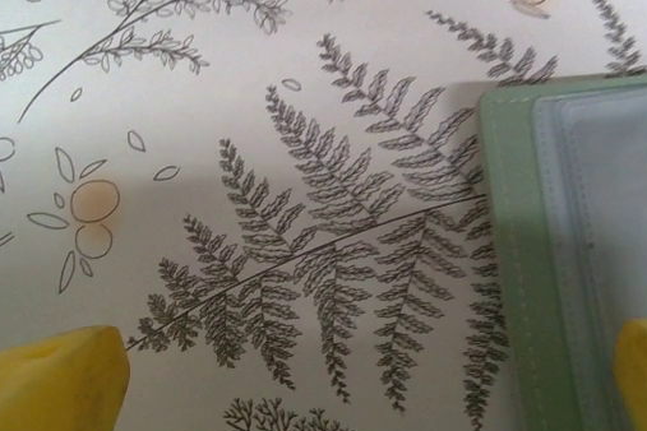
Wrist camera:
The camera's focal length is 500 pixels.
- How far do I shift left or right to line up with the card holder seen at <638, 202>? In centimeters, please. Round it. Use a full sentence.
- The left/right displacement of the card holder seen at <638, 202> relative to the tool tip is 6 cm right.
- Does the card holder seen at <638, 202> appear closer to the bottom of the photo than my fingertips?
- No.
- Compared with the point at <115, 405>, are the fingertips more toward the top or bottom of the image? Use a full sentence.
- The fingertips are closer to the top edge than the point at <115, 405>.
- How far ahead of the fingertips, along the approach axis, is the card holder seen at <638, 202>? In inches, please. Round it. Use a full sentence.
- Depth-wise, along the approach, the card holder seen at <638, 202> lies in front of the fingers by 1 in.
